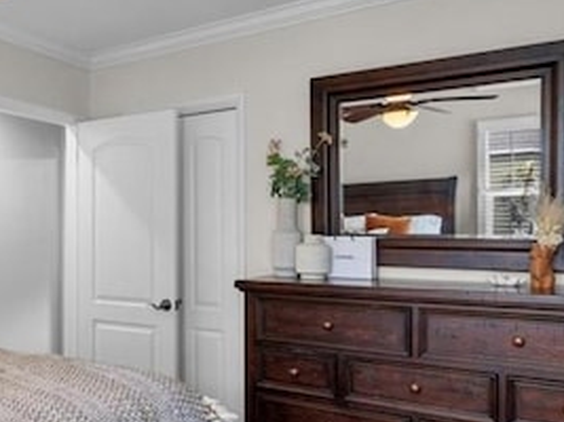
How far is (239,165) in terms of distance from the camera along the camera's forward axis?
11.0 feet

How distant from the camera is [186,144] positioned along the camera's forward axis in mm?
3595

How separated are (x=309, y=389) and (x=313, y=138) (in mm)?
1254

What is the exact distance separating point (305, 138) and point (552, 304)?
4.66 feet

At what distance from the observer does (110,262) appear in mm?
3506

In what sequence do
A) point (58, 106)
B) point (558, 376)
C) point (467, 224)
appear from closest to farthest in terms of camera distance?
point (558, 376) → point (467, 224) → point (58, 106)

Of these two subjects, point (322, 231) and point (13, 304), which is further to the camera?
point (13, 304)

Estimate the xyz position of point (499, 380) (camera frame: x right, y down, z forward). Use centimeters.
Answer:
(76, 62, 235)

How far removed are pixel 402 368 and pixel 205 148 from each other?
1.72m

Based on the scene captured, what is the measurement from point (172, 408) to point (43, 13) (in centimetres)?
235

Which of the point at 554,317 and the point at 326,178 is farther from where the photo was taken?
the point at 326,178

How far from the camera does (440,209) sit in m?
2.92

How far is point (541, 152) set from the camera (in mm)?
2758

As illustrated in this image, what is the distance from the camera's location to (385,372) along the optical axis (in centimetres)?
252

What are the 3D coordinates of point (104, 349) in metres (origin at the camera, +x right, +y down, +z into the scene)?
(-1.09, 0.85, 3.51)

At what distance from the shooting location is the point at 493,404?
2.36m

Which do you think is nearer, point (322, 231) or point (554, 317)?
point (554, 317)

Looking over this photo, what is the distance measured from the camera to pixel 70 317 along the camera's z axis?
11.8 feet

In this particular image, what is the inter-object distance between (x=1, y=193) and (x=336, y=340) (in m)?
2.65

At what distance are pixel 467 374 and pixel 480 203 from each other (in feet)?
2.61

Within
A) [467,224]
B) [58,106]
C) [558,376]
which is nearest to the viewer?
[558,376]

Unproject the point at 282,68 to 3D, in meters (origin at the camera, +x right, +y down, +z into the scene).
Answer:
(-0.03, -0.75, 3.30)

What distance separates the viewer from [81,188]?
362 centimetres
